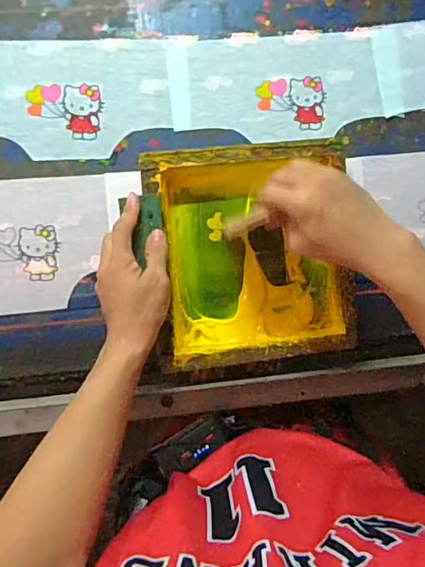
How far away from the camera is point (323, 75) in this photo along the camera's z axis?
1.929ft

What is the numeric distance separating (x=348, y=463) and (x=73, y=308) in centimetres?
35.5

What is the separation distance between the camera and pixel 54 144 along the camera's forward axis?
1.916 ft

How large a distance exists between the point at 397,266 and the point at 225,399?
28.8cm

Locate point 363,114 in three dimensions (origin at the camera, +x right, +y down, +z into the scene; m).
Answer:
(0.186, -0.207, 0.587)

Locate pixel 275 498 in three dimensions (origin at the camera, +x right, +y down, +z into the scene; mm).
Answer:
(54, 182, 413)

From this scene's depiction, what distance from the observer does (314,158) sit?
1.795 ft

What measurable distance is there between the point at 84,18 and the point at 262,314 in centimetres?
40.5

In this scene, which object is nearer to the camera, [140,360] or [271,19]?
[140,360]

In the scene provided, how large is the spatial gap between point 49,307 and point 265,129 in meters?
0.332

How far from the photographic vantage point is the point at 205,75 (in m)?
0.583

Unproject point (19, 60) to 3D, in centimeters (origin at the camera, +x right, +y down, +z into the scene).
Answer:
(-21.9, -25.4, 57.7)

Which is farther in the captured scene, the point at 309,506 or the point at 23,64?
the point at 23,64

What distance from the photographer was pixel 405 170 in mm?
586

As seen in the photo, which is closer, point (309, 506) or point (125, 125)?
point (309, 506)

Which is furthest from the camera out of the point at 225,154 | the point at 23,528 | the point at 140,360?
the point at 225,154

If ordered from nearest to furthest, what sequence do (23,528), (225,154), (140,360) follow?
(23,528) → (140,360) → (225,154)

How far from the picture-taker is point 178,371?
1.802ft

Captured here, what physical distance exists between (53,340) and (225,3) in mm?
450

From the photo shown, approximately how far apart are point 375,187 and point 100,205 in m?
0.331

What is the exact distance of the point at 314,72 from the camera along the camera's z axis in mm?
587

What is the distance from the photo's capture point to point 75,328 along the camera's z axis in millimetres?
606

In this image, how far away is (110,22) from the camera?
58.4 centimetres
